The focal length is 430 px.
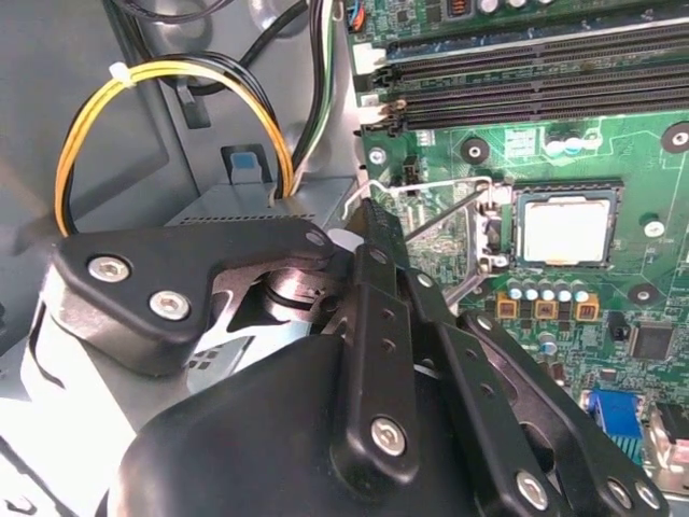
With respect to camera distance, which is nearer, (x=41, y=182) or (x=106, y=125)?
(x=41, y=182)

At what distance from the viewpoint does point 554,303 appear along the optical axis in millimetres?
206

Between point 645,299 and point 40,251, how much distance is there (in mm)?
263

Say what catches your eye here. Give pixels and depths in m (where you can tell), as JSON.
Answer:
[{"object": "green motherboard", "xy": [517, 139], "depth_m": 0.178}, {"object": "thin wire lever", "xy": [441, 184]}, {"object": "cpu", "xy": [565, 229], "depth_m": 0.186}]

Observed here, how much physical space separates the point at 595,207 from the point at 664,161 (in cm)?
2.9

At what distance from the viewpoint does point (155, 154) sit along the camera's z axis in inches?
8.72

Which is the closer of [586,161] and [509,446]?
[509,446]

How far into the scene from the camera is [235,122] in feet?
0.727

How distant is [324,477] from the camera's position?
0.202ft

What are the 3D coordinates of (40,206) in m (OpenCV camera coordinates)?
(-0.116, -0.018, 0.161)

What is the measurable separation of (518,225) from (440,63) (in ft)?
0.261

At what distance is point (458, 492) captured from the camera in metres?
0.069

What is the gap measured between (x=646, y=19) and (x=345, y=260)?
11.3 centimetres

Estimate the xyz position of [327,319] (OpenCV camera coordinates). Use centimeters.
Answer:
(-0.4, 1.8, 11.8)

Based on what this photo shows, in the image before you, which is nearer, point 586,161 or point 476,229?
point 586,161

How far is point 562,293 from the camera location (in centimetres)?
20.1

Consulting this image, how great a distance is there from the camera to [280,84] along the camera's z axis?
204 millimetres

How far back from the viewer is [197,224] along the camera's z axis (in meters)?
0.095
